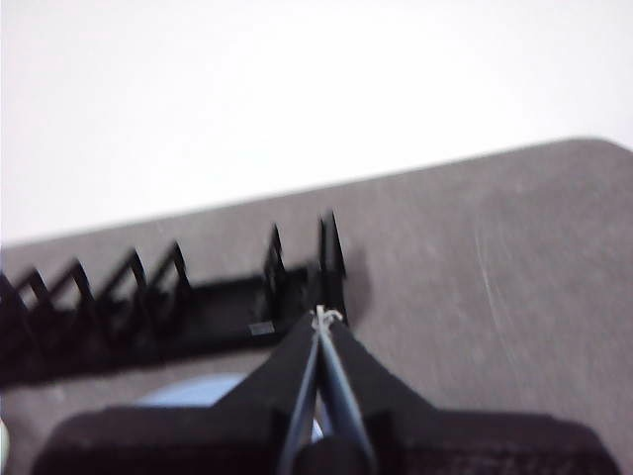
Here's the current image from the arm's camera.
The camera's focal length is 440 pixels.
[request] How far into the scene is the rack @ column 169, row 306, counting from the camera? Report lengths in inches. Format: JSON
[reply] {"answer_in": 18.7}
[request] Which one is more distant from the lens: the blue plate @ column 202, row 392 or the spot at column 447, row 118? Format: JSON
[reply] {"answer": "spot at column 447, row 118"}
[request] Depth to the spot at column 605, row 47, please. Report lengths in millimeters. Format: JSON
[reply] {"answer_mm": 663}
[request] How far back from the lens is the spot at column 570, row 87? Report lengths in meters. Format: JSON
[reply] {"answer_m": 0.696}
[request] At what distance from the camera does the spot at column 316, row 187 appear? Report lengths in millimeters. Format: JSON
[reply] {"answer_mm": 794}
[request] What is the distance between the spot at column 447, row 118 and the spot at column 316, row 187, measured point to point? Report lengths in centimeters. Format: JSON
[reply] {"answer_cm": 24.9}
